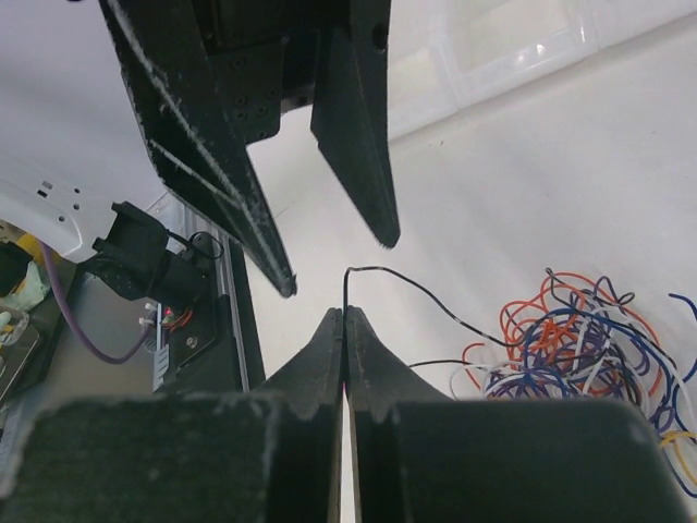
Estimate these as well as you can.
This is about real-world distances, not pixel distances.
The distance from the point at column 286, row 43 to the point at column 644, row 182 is twenty-seven centimetres.
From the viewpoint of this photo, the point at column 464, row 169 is forty-one centimetres away.
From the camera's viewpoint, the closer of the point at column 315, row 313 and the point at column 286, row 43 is the point at column 286, row 43.
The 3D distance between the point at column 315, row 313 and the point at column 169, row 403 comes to forty centimetres.
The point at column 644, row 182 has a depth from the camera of thirty centimetres.
